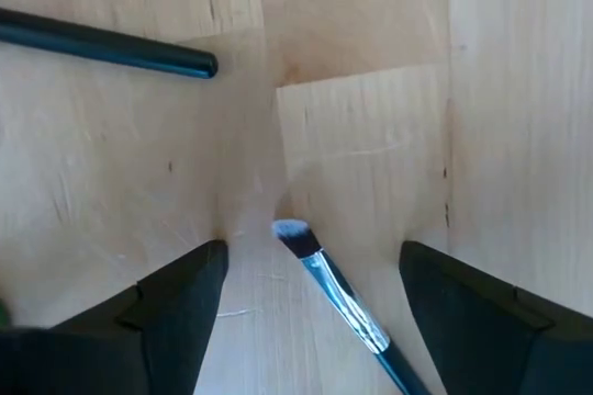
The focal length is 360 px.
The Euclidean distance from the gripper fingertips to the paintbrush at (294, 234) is 11 millimetres.
